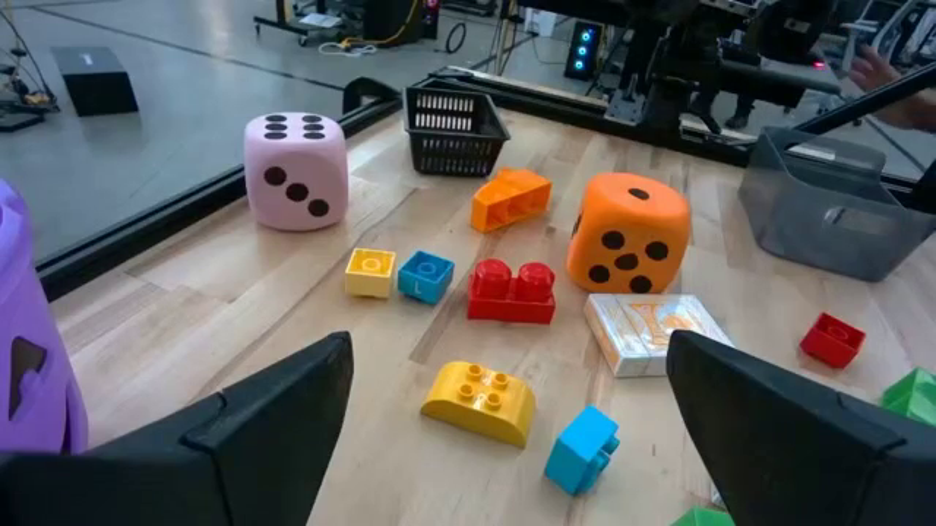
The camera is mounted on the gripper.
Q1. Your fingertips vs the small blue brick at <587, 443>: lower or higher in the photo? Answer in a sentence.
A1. The fingertips are higher in the photo.

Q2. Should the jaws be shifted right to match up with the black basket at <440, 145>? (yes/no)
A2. no

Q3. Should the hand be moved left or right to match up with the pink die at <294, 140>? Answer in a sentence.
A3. With respect to the fingers, the pink die at <294, 140> is located on the left.

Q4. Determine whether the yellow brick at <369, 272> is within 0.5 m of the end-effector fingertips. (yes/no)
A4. yes

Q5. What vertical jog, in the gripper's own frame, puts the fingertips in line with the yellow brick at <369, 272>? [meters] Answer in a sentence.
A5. The TCP, moving up or down in the gripper's frame to center on the yellow brick at <369, 272>, needs to go 0.065 m down.

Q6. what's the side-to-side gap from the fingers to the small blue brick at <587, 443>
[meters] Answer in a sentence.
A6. The off-center distance of the small blue brick at <587, 443> from the gripper centerline is 0.047 m to the right.

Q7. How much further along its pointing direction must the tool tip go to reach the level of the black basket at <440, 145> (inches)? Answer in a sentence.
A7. The forward offset of the black basket at <440, 145> from the gripper's fingertips along the tool axis is 16.6 in.

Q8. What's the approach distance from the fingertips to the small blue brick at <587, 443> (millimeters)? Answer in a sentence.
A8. Moving straight along its axis, the tool tip reaches the level of the small blue brick at <587, 443> after 98 mm.

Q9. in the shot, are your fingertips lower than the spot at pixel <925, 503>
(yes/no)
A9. No.

